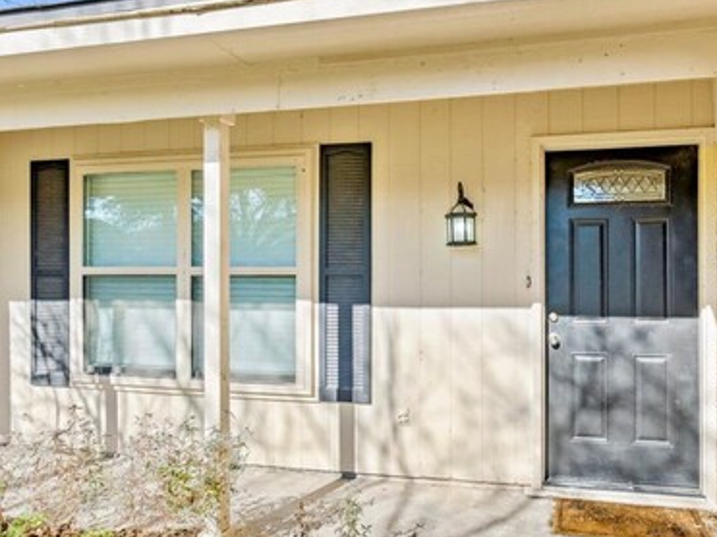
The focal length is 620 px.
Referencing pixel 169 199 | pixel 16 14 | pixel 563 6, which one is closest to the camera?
pixel 563 6

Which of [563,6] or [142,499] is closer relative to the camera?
[563,6]

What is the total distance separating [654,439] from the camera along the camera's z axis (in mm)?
3357

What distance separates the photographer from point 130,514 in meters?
3.25

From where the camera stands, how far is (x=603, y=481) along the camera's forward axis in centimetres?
343

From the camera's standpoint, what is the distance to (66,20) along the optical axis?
9.53ft

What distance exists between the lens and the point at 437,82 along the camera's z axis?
277 cm

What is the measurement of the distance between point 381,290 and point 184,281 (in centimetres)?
142

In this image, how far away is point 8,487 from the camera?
362 centimetres

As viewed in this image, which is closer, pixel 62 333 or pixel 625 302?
pixel 625 302

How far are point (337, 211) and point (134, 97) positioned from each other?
1328 mm

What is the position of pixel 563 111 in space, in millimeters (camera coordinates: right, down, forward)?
(1229, -933, 3632)

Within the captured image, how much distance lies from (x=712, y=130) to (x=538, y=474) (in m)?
2.21

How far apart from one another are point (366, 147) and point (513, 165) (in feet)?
3.14

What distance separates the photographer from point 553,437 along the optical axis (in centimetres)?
356

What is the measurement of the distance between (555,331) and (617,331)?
36 cm

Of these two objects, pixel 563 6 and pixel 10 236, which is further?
pixel 10 236

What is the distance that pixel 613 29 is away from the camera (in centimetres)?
243

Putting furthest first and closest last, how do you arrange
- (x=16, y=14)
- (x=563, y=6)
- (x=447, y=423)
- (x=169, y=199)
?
(x=169, y=199)
(x=447, y=423)
(x=16, y=14)
(x=563, y=6)

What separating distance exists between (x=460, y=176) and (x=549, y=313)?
101cm

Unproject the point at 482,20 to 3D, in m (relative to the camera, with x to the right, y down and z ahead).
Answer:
(0.49, -0.96, 2.44)

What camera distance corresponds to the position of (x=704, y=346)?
3.25 metres

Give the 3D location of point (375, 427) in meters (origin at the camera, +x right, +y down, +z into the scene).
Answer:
(0.12, 1.04, 3.94)
